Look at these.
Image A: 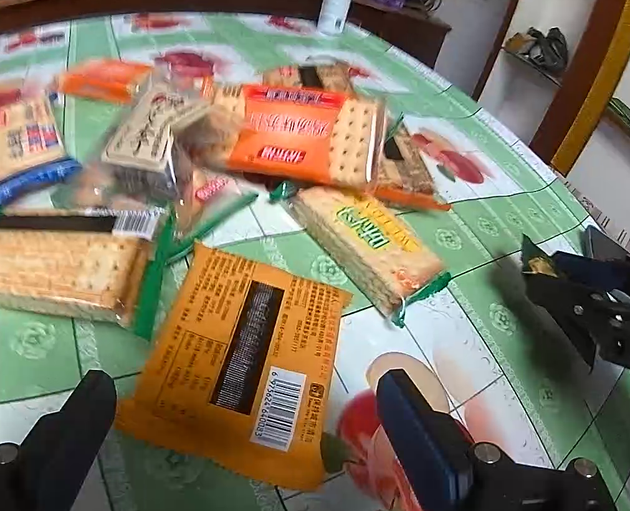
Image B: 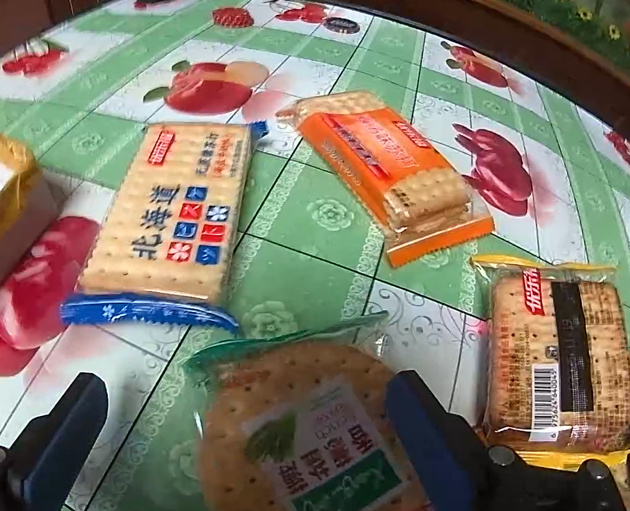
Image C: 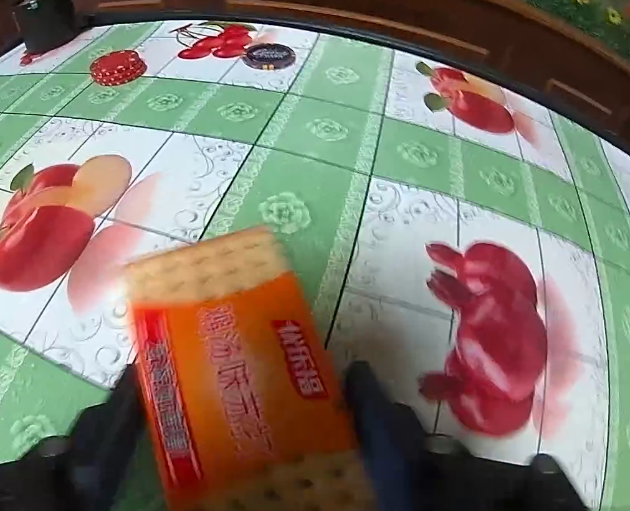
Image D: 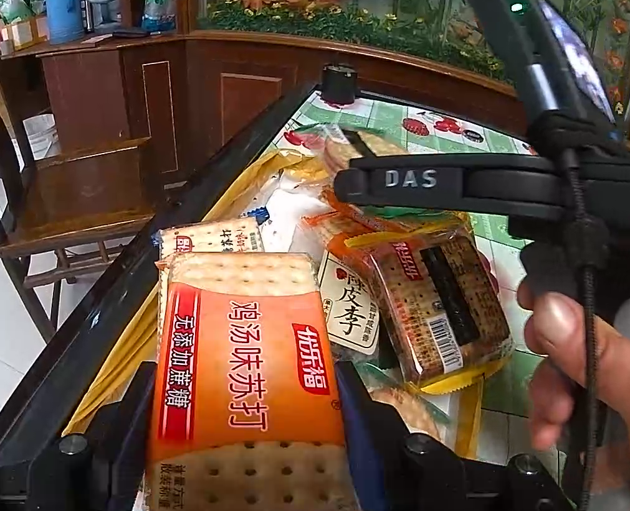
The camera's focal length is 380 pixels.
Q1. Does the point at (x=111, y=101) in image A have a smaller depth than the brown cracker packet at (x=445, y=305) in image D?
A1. Nope

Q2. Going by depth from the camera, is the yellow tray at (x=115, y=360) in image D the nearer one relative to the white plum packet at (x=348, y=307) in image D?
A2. Yep

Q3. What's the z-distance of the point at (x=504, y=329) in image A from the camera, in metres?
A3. 0.215 metres

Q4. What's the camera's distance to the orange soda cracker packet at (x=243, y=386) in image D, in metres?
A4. 0.102 metres

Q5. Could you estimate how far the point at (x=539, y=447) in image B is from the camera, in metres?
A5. 0.106 metres

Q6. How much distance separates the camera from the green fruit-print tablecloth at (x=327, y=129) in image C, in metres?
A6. 0.202 metres

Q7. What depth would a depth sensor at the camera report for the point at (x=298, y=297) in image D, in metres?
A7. 0.134 metres

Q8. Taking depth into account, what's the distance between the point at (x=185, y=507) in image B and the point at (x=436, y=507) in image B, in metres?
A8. 0.079 metres

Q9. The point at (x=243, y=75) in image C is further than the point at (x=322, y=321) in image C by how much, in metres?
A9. 0.096 metres

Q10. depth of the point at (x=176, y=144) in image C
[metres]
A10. 0.183 metres

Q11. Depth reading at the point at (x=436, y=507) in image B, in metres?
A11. 0.074 metres

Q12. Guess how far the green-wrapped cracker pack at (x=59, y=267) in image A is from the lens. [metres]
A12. 0.127 metres

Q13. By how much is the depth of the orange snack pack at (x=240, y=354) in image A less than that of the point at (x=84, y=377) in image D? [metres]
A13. 0.045 metres

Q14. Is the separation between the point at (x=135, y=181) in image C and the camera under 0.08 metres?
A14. Nope

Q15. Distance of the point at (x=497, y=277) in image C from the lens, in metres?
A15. 0.158 metres

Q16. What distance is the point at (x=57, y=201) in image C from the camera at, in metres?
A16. 0.153 metres

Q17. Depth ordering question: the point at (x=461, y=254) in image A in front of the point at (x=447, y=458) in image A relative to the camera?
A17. Nope

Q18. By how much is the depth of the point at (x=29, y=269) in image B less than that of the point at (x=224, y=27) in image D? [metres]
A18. 1.036 metres

